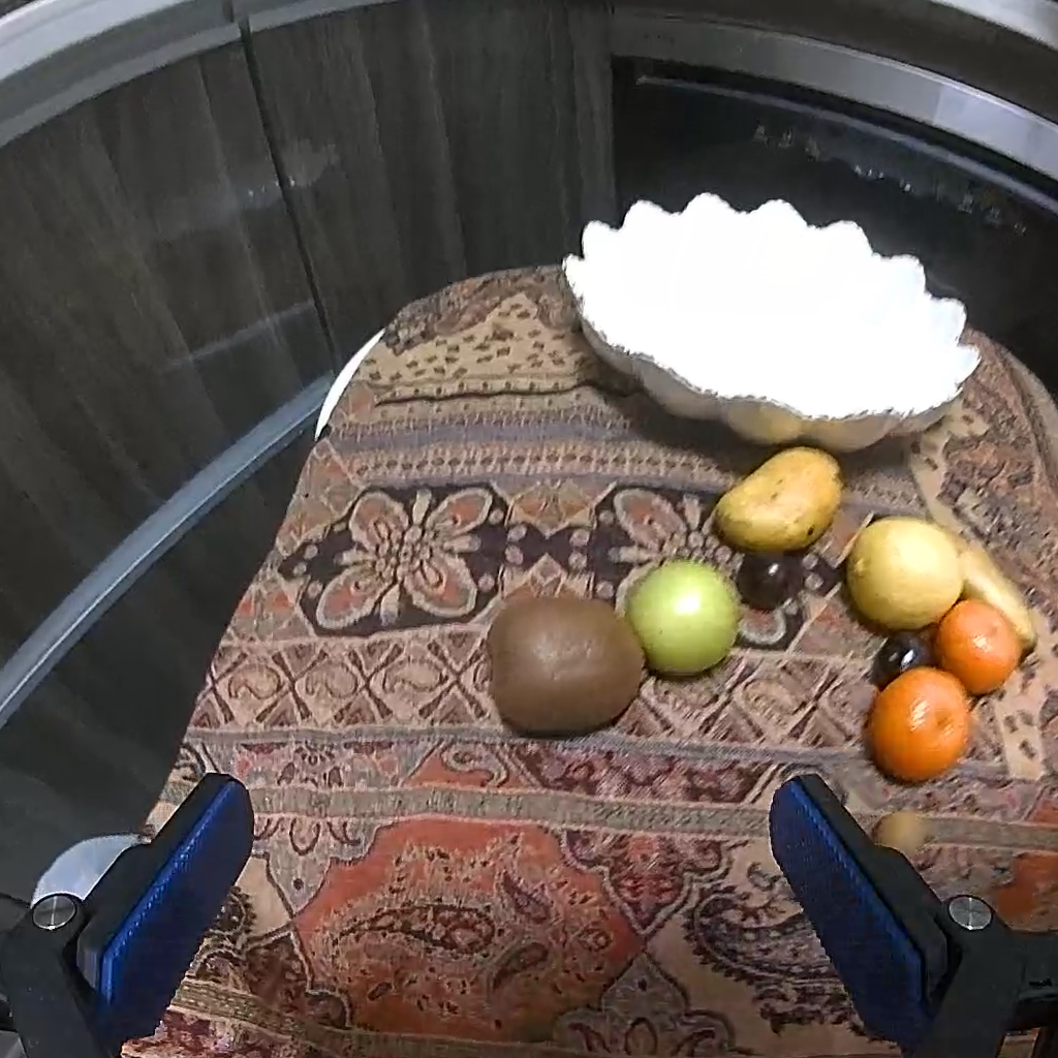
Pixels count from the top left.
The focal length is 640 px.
In the photo, is the yellow lemon at pixel (x=904, y=572) right or left of the brown kiwi at pixel (x=566, y=664)?
Right.

If the robot picked up the green apple at pixel (x=683, y=617), which horizontal direction would it need to carry it to reach the yellow lemon at pixel (x=904, y=572)?
Right.

in the image, relative to the white scalloped bowl at pixel (x=767, y=332), is the patterned cloth at pixel (x=457, y=919) left or right?
Left.

Which way should someone move the mango at pixel (x=778, y=514) so it appears centred left-to-right in the photo, with the camera unchanged?
Left.

Tell me: is the brown kiwi at pixel (x=566, y=664) closer to or farther from the camera than the white scalloped bowl at pixel (x=767, y=332)?
Closer.

Would you say the patterned cloth at pixel (x=457, y=919) is closer to the viewer than the white scalloped bowl at pixel (x=767, y=332), or farther from the viewer?
Closer.

As the frame is displayed, does the green apple at pixel (x=683, y=617) sit down or up from the white scalloped bowl at pixel (x=767, y=332)?
Down.

